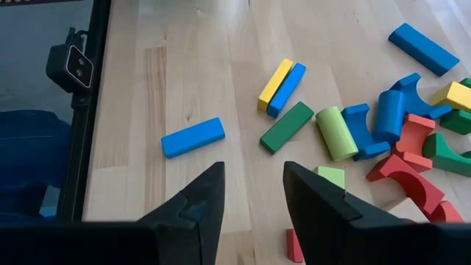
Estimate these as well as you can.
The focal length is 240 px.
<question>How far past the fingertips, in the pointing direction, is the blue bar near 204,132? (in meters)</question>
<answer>~0.172 m</answer>
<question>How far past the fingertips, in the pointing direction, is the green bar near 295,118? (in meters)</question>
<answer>~0.184 m</answer>
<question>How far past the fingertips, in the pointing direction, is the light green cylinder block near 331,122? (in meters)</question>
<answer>~0.170 m</answer>
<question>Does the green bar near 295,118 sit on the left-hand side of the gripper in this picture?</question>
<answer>no</answer>
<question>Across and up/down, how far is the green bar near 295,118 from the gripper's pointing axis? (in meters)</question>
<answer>right 0.064 m, down 0.032 m</answer>
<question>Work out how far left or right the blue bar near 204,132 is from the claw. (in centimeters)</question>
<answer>left 4.7 cm</answer>
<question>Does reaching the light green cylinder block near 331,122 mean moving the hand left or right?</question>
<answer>right</answer>
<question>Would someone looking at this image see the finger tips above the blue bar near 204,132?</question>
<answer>no</answer>
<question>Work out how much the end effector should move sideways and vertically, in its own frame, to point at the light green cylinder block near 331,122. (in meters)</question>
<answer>right 0.103 m, down 0.032 m</answer>
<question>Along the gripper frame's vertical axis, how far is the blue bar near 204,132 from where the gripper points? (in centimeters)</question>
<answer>down 4.6 cm</answer>
